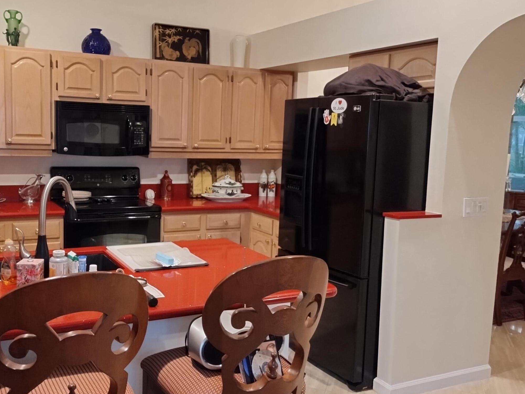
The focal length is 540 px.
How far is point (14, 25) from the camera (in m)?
4.082
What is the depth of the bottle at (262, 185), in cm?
545.3
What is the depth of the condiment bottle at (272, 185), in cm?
541.4
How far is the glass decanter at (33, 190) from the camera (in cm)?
436.1
